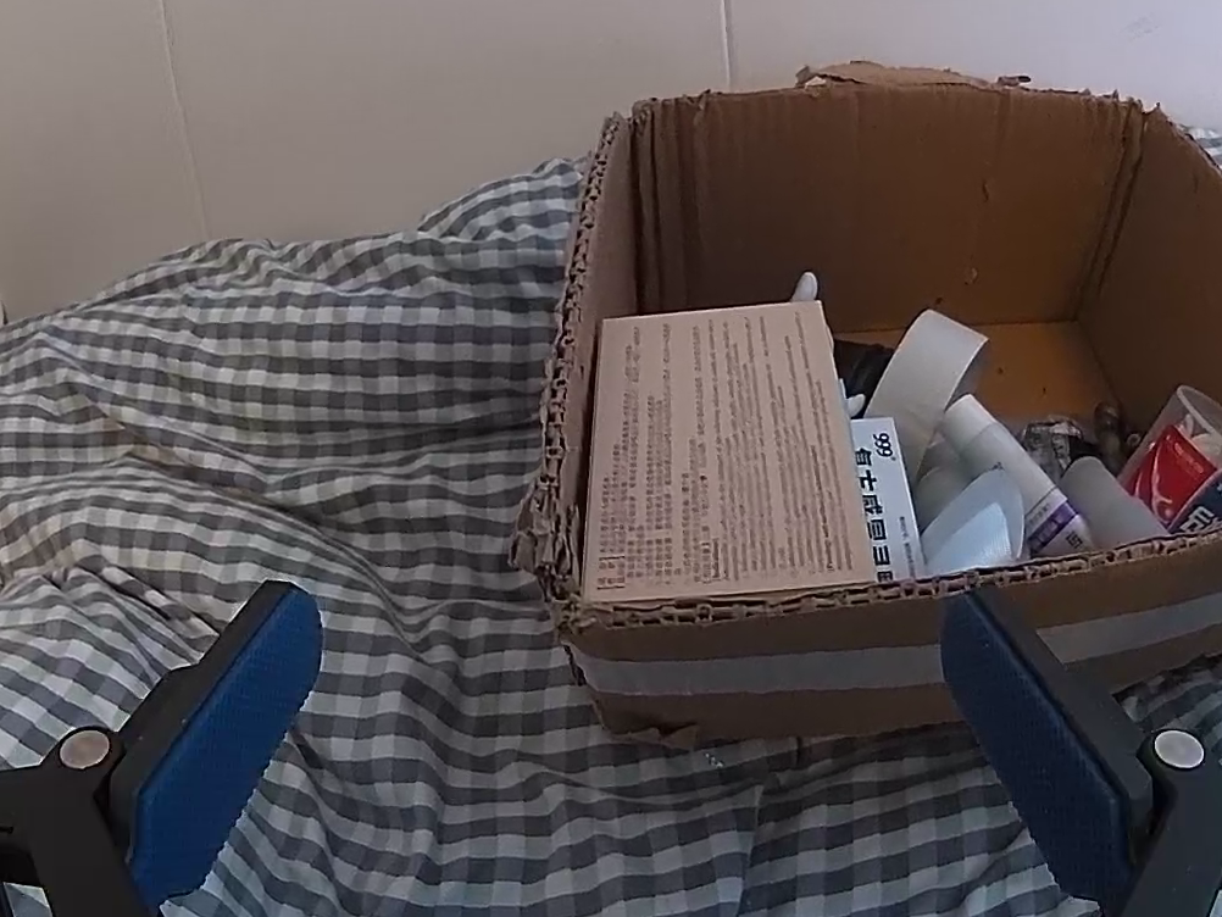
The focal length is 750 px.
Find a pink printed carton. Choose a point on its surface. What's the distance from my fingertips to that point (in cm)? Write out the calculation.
Where the fingertips would meet: pixel (631, 568), depth ~ 13.1 cm
Pink printed carton: pixel (721, 449), depth ~ 20.3 cm
Forward = object depth - fingertip depth = 20.3 - 13.1 = 7.2 cm
Right of the fingertips ~ 2.4 cm
Down from the fingertips ~ -1.4 cm
Total distance = sqrt(forward**2 + right**2 + down**2) = sqrt(7.2**2 + 2.4**2 + (-1.4)**2) = 7.7 cm
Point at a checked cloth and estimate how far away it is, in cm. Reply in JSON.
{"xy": [367, 418], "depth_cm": 37.4}
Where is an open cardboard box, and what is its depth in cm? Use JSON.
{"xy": [895, 706], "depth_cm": 20.7}
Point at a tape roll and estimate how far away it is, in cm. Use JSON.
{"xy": [922, 370], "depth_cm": 28.2}
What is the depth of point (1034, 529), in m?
0.238
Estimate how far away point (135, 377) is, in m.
0.370
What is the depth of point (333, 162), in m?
0.473
